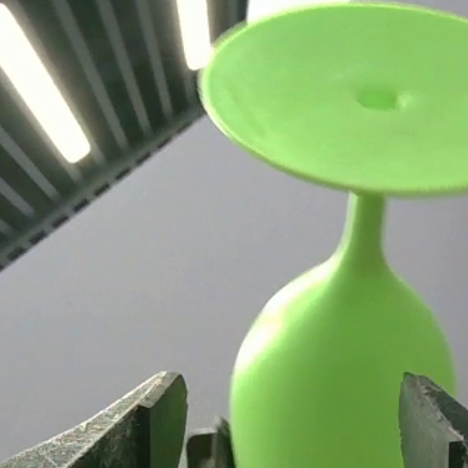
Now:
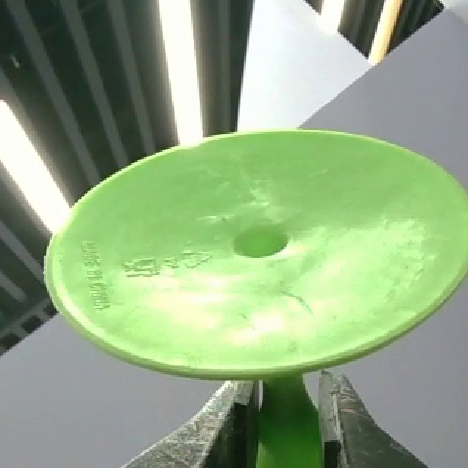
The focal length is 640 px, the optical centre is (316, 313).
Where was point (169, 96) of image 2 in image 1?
[175, 1]
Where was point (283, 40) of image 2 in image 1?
out of view
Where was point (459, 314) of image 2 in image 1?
[462, 226]
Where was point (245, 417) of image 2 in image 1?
on the gripper
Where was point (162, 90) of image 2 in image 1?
out of view
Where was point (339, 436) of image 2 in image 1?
on the gripper
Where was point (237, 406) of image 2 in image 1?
on the gripper
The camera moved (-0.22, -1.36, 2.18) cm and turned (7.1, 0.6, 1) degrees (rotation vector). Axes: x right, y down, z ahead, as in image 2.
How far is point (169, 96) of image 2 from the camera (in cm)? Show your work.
Same point in image 1: (175, 1)
Lens distortion: small
Without the rotation = (175, 1) rotated by (-7.1, -0.6, -1) degrees = (171, 96)
Parallax in x = 171 − 169 = 2 px, too small to triangulate
Depth by eye ≈ 285.2 cm
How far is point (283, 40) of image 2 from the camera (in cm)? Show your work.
Same point in image 1: out of view, so can't triangulate
Depth by eye ≈ 111.5 cm
